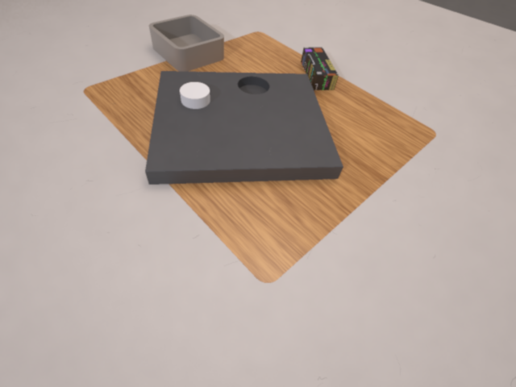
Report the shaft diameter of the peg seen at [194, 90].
about 29 mm

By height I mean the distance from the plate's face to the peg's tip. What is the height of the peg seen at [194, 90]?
about 11 mm

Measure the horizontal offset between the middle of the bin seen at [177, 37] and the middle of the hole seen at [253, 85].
about 125 mm

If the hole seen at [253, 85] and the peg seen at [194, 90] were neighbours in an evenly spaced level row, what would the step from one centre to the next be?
about 68 mm

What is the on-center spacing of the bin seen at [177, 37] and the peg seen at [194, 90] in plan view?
about 129 mm

